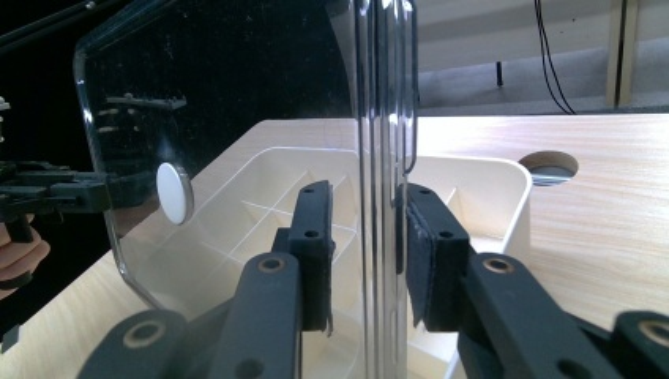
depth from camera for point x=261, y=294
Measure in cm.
roughly 6.2 centimetres
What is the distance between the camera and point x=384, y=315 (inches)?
roughly 3.5 inches
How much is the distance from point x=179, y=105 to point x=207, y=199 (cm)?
roughly 5.9 centimetres
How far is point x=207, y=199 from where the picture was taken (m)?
roughly 0.211 metres
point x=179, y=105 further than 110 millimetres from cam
yep
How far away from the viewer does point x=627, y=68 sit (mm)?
roughly 1164 millimetres
